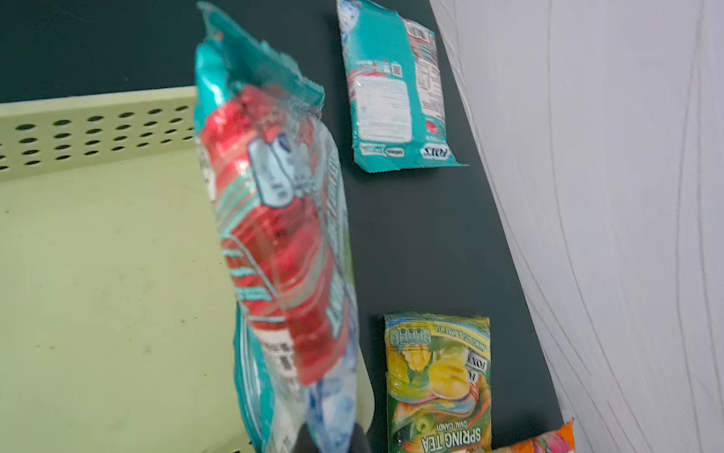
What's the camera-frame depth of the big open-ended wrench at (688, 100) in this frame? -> not in this picture
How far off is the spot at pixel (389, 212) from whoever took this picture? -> 0.427 m
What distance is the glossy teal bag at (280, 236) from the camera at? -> 0.071 m
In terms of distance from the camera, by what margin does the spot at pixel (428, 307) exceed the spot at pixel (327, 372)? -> 0.360 m
